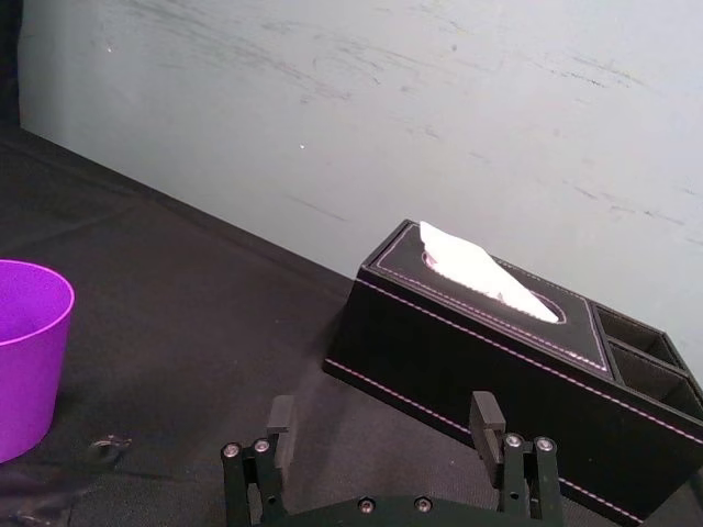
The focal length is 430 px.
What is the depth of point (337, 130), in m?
0.668
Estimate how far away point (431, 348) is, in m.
0.289
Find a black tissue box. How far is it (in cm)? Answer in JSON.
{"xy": [505, 334], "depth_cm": 26.7}
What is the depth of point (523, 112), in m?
0.571
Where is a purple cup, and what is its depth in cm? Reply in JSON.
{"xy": [26, 352], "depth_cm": 17.4}
